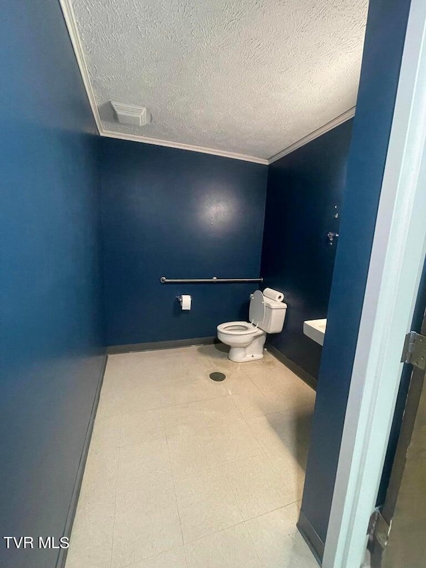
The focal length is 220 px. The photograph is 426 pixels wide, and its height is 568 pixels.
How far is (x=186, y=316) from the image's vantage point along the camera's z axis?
9.04 feet

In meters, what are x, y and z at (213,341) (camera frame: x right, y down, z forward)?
(0.01, 0.75, 2.92)

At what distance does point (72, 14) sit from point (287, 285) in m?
2.36

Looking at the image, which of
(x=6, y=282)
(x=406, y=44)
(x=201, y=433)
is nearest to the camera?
(x=6, y=282)

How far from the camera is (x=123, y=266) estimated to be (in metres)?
2.44

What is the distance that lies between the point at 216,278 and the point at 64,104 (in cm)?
204

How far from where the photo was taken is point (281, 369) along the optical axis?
7.91 feet

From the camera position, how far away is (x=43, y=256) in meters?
0.75

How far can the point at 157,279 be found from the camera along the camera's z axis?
8.45 feet

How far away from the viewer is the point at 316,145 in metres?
2.03

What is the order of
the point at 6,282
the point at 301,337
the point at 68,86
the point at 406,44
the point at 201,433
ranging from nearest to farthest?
the point at 6,282, the point at 406,44, the point at 68,86, the point at 201,433, the point at 301,337

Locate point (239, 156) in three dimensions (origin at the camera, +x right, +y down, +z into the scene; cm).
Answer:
(30, -148, 258)

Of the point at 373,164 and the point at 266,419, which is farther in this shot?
the point at 266,419

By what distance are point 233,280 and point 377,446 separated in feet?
7.07

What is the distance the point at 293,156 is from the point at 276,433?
2.51 m

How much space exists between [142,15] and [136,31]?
0.10 metres

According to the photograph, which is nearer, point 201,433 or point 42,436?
point 42,436

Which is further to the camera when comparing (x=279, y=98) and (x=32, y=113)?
(x=279, y=98)

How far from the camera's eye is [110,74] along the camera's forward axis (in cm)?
140

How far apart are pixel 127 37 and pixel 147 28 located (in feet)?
0.42

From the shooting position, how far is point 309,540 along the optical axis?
99 cm

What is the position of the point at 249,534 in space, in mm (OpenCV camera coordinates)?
(168, 1137, 1017)

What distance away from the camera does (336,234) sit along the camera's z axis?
1805 mm
